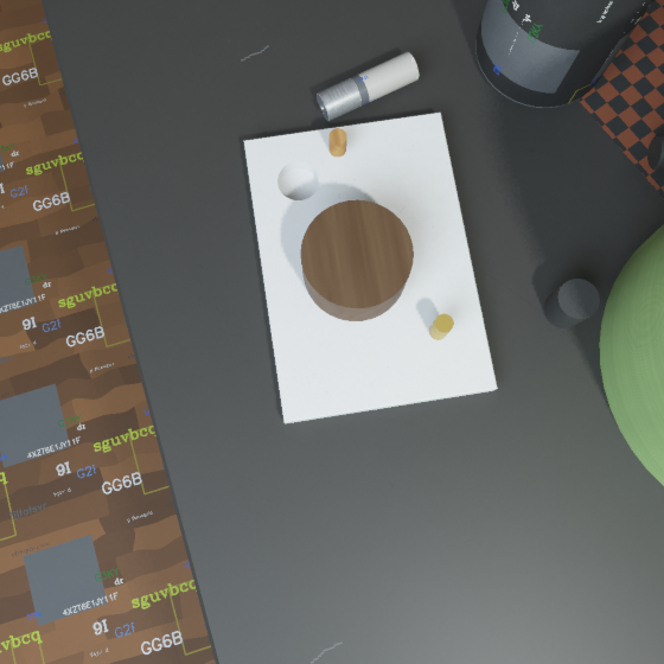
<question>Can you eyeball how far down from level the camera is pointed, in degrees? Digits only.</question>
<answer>79</answer>
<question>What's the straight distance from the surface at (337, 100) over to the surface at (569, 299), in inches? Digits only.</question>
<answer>6</answer>
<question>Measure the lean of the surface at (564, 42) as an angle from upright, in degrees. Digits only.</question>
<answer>0</answer>
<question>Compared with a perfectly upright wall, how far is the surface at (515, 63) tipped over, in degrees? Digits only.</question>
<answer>0</answer>
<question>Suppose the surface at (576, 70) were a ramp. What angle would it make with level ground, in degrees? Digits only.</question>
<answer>90</answer>
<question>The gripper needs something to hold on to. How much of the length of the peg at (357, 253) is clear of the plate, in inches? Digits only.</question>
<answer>1</answer>
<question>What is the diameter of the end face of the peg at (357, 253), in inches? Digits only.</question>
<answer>2</answer>
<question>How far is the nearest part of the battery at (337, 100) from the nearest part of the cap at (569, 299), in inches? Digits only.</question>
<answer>5</answer>
